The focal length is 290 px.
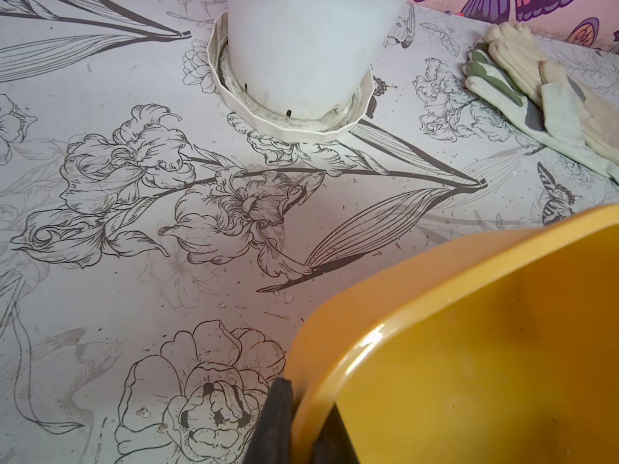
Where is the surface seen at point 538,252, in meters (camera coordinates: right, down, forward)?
(0.056, 0.005, 0.071)

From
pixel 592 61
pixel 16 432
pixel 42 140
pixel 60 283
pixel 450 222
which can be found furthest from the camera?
pixel 592 61

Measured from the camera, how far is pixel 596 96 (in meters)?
0.443

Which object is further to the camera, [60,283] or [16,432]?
[60,283]

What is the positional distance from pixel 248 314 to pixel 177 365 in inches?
2.08

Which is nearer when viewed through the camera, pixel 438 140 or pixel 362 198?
pixel 362 198

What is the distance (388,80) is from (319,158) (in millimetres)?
151

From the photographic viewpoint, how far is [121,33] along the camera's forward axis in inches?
10.50

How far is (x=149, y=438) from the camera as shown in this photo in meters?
0.165

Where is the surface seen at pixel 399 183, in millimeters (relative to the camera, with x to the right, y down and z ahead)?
(90, -46, 289)

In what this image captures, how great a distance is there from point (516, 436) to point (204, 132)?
0.954ft

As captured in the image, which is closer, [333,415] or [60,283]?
[333,415]

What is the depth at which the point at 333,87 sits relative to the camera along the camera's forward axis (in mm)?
250

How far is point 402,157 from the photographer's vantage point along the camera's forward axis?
0.997ft

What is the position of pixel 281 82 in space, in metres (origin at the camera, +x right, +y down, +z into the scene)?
(-0.024, -0.117, 0.241)

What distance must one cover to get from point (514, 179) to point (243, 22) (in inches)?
12.86

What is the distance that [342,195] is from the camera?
265 millimetres

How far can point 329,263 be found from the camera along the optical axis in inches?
9.29

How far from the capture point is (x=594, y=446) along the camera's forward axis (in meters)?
0.149

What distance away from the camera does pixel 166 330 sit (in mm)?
188

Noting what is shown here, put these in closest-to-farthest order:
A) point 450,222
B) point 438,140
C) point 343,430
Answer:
point 343,430 < point 450,222 < point 438,140

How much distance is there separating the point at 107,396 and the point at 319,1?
25.9cm

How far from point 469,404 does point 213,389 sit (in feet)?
0.488
